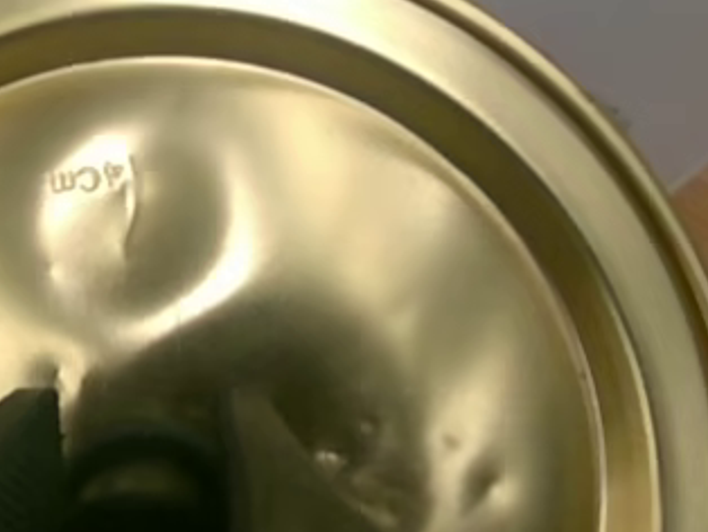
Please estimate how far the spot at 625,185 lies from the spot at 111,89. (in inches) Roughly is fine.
The distance is about 3 in.
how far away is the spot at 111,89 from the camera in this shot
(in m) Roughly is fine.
Depth: 0.14 m.
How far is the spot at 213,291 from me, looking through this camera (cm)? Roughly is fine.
14 cm, roughly.
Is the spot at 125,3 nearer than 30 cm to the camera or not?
yes
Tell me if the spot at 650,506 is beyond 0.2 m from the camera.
no
